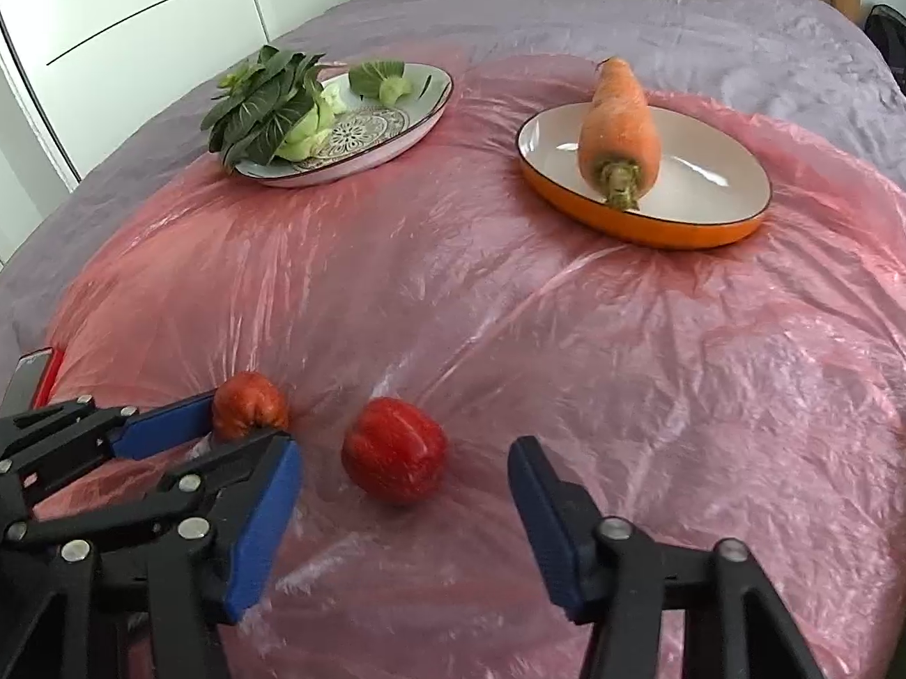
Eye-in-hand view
the glossy red speckled fruit at pixel (x=395, y=448) how wide
Around 34 mm.

